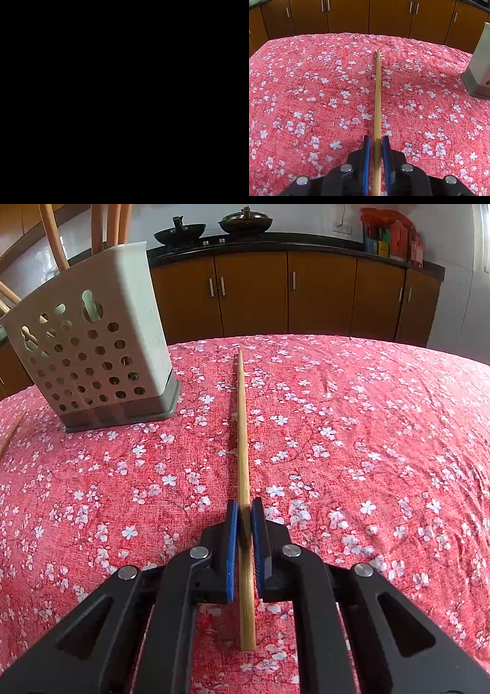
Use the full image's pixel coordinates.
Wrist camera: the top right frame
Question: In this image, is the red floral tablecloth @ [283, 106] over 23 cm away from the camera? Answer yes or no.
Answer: No

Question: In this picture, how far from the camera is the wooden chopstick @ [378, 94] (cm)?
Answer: Depth: 16.3 cm.

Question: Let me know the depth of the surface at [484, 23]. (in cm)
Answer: Estimated at 93.6 cm.

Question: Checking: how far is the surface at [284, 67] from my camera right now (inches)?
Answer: Maybe 8.2 in.

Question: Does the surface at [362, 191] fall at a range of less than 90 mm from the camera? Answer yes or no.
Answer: Yes

